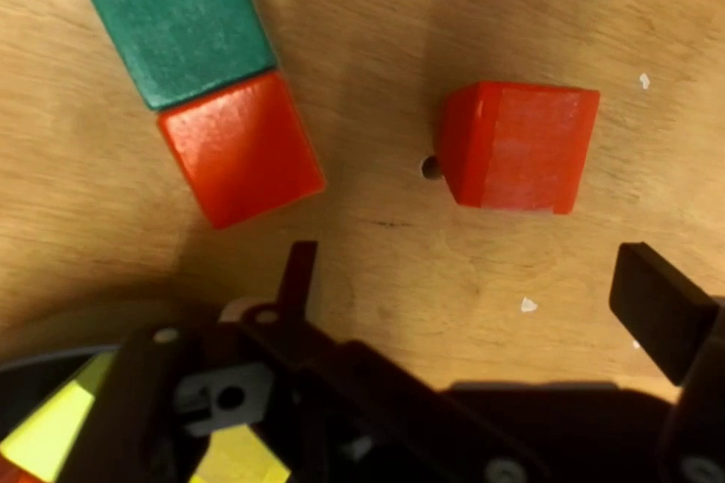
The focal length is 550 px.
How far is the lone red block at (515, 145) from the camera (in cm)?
16.0
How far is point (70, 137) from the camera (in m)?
0.171
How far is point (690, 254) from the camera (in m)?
0.239
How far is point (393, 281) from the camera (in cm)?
21.3
